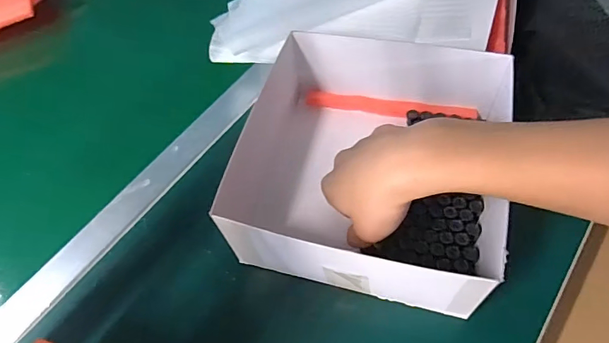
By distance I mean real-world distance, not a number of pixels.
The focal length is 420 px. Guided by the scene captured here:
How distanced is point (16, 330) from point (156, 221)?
149 mm

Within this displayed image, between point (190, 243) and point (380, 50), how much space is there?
254 mm

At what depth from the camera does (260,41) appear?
42.2cm

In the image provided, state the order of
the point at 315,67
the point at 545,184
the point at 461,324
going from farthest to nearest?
the point at 315,67 → the point at 461,324 → the point at 545,184

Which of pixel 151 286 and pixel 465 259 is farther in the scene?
pixel 151 286

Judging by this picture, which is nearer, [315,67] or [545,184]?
[545,184]

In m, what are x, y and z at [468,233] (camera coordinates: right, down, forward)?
(0.136, 0.051, 0.350)

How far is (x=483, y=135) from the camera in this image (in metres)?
0.232

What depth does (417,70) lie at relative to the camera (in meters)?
0.398

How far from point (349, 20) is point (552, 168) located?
10.21 inches

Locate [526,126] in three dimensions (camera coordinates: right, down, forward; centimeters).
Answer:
(11.7, -2.4, 22.3)

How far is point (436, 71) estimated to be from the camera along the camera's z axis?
39.3cm

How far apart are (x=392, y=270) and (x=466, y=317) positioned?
2.57 inches

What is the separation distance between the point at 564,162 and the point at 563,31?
24.5 cm

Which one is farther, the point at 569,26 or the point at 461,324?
the point at 569,26

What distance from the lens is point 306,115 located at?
0.464 metres

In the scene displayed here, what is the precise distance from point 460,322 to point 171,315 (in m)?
0.242

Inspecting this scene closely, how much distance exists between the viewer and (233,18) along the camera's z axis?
448mm

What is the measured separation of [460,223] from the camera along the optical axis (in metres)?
0.353

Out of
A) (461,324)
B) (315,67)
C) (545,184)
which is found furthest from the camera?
(315,67)

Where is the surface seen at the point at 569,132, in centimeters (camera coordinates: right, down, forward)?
(13.0, -1.9, 20.8)

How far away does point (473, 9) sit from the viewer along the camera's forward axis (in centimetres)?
40.2

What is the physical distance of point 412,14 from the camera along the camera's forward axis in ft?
1.324
